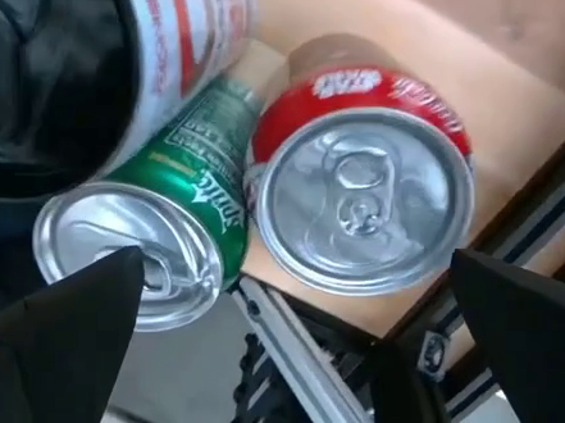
[INFO] 3D distance between the cola can at (358, 183) and the green can at (164, 207): 5.3 centimetres
[INFO] the cola can at (358, 183) grasp width: 6.3 centimetres
[INFO] estimated depth of the green can at (164, 207): 11.5 centimetres
